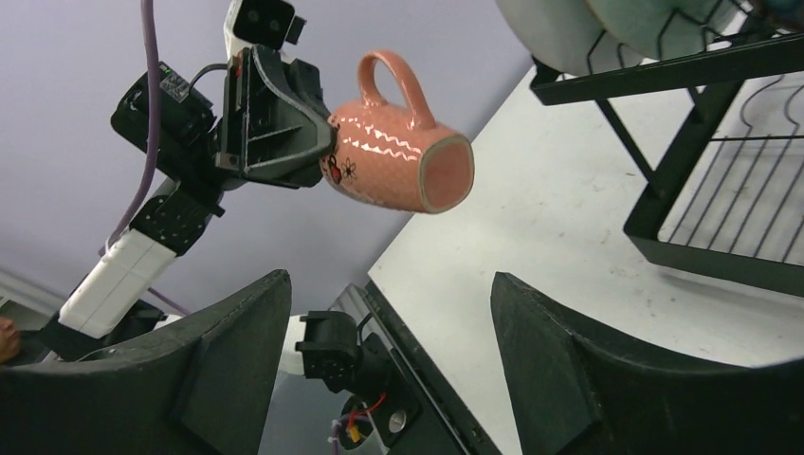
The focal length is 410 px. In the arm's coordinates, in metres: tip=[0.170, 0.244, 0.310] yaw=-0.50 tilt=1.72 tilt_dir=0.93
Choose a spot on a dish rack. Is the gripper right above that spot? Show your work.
Dish rack: at (685, 156)
Where the gripper would land: below the image
Gap right in the image ~ 0.142 m
Gap up in the image ~ 0.260 m
Image right, in the arm's axes = (cos(yaw), sin(yaw)) = (cos(-0.50), sin(-0.50)) = (0.878, -0.479)
Image up, in the arm's axes = (-sin(yaw), cos(yaw)) = (0.479, 0.878)
Move = gap right * image right + gap up * image up = 0.142 * (0.878, -0.479) + 0.260 * (0.479, 0.878) = (0.249, 0.160) m
New position = tip + move = (0.170, 0.244) + (0.249, 0.160) = (0.419, 0.404) m
Length of the move = sqrt(0.249**2 + 0.160**2) = 0.296 m
Lined up (within 0.02 m)? 0.296 >= 0.02, so no
